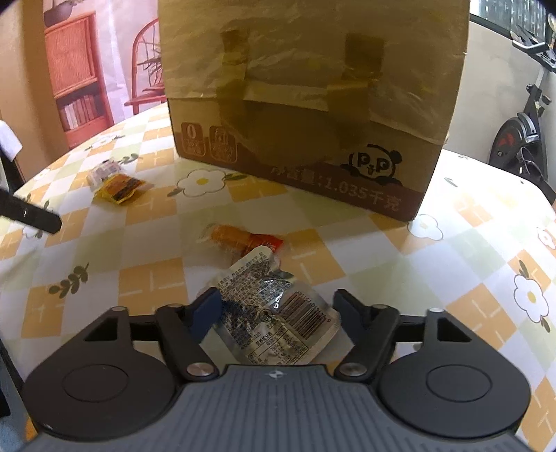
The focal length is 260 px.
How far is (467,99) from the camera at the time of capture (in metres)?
1.074

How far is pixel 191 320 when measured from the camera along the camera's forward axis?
3.76 inches

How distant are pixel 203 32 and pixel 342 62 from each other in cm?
13.7

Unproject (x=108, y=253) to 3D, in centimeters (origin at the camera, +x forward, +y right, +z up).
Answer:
(19.5, -14.6, -1.9)

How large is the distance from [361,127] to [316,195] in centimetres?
8.5

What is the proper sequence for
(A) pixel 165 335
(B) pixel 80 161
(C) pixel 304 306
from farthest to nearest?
1. (B) pixel 80 161
2. (C) pixel 304 306
3. (A) pixel 165 335

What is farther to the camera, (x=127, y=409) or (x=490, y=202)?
(x=490, y=202)

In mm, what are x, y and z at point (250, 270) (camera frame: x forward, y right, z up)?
(137, -13, -21)

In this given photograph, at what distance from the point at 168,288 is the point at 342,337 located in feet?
0.399

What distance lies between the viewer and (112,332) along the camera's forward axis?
0.075m

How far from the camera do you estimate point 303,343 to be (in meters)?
0.116

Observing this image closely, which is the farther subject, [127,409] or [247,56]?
[247,56]

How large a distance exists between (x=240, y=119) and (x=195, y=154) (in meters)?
0.100

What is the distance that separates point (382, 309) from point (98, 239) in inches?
9.48

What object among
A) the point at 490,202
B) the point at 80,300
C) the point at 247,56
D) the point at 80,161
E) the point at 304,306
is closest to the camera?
the point at 304,306

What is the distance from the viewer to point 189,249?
0.200m

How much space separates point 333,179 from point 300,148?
4.1 cm

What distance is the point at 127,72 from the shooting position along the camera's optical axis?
76.2 centimetres

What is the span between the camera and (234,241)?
0.625 ft

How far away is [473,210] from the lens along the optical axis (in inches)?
9.42

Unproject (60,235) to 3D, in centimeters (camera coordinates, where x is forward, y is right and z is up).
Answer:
(21.1, -23.2, -0.4)

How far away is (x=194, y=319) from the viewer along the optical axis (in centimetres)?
9.7

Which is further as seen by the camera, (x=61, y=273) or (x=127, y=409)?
(x=61, y=273)
